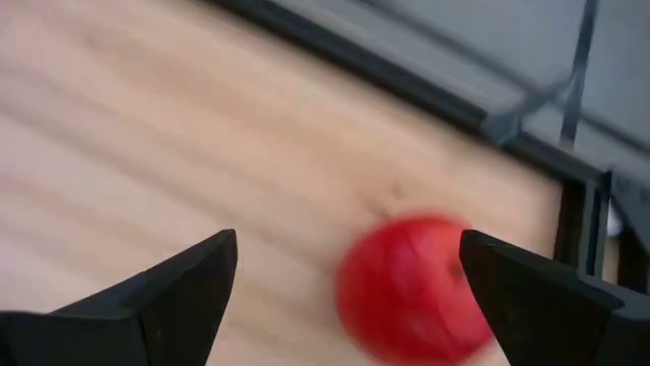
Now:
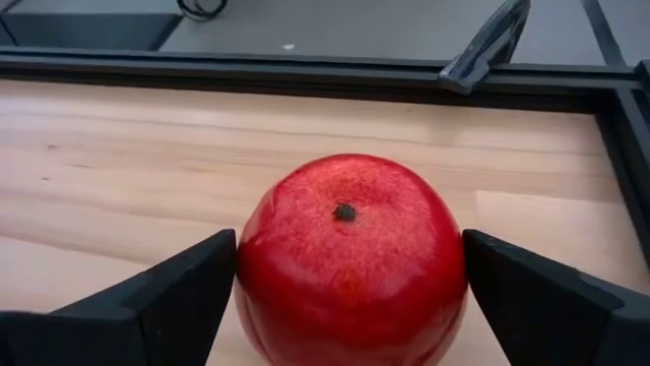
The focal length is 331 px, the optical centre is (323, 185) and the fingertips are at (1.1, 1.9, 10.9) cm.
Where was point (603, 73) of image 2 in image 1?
[584, 169]
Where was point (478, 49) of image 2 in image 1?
[516, 116]
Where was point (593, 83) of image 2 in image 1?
[575, 173]
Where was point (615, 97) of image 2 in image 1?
[584, 189]
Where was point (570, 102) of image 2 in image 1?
[553, 175]
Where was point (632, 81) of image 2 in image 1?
[597, 184]
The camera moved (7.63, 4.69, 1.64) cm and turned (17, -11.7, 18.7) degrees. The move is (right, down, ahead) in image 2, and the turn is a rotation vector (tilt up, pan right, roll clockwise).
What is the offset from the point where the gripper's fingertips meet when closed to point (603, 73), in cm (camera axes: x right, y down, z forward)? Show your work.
Match in image 1: (584, 169)
Lens distortion: small
Without the rotation = (584, 169) rotated by (-17, 11.7, -18.7) degrees = (704, 160)
Disparity in x = 704 − 603 = 101 px
Pixels from centre = 704 − 323 = 381 px
Depth = (focal length × move right − pixels from centre × move ahead) / disparity = (331 × 7.63 − 381 × 1.64) / 101 = (2525.53 − 624.84) / 101 = 1900.69 / 101 = 18.8 cm
Right of the camera ≈ 16.1 cm
Down from the camera ≈ -6.4 cm
Offset = (right, down, depth) − fingertips = (16.1, -6.4, 18.8) − (1.1, 1.9, 10.9) = (15.0, -8.3, 7.9) cm
Between the fingers? no
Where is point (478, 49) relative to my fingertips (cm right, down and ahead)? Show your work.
Match in image 1: (516, 116)
Lens distortion: small
Without the rotation = (516, 116) rotated by (-17, 11.7, -18.7) degrees = (585, 136)
Disparity in x = 585 − 478 = 107 px
Pixels from centre = 585 − 323 = 262 px
Depth = (focal length × move right − pixels from centre × move ahead) / disparity = (331 × 7.63 − 262 × 1.64) / 107 = (2525.53 − 429.68) / 107 = 2095.85 / 107 = 19.6 cm
Right of the camera = (x − centre x) × depth / focal length = (478 − 323) × 19.6 / 331 = 9.2 cm
Down from the camera = (y − centre y) × depth / focal length = (49 − 185) × 19.6 / 331 = -8.1 cm
Offset = (right, down, depth) − fingertips = (9.2, -8.1, 19.6) − (1.1, 1.9, 10.9) = (8.1, -10.0, 8.7) cm
Between the fingers? no
